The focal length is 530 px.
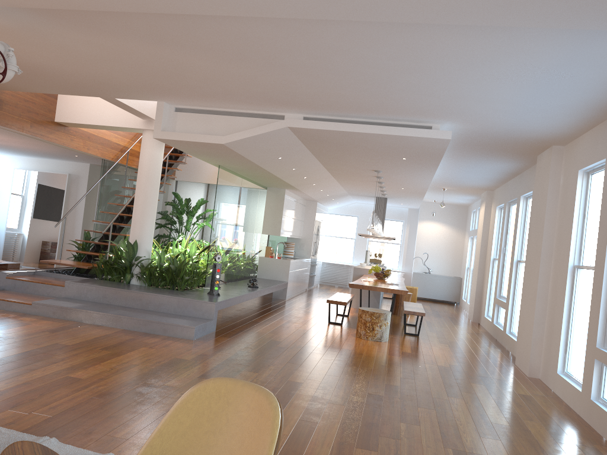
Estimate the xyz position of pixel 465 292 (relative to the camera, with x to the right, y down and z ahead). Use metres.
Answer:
(4.21, 1.69, 13.65)

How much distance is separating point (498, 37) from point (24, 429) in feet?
12.3

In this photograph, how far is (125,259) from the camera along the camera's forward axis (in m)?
7.23

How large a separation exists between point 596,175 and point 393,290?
328 cm

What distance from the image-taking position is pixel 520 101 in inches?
181

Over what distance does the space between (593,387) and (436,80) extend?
2.93 meters

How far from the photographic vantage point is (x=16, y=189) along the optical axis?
11.3 metres

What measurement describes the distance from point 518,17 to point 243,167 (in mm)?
5579

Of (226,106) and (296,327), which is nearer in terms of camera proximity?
(226,106)

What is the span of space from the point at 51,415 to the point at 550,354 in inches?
195

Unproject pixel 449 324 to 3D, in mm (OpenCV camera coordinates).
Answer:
(2737, 1827, 9848)

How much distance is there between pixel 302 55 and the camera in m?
4.11

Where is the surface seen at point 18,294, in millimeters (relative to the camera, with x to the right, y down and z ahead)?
(-3736, 873, 6882)

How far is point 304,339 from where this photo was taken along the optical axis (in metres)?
6.74

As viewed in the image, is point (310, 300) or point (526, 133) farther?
point (310, 300)

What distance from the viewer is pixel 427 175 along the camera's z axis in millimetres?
8449

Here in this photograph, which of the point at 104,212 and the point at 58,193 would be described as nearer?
the point at 104,212

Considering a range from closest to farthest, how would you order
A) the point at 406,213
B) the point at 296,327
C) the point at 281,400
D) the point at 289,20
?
the point at 289,20
the point at 281,400
the point at 296,327
the point at 406,213

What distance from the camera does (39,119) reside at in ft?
24.3

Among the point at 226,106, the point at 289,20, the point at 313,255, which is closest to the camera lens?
the point at 289,20

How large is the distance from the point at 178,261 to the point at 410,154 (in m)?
3.90

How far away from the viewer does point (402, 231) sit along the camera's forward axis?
15553 millimetres

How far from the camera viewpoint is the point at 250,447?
5.75 ft
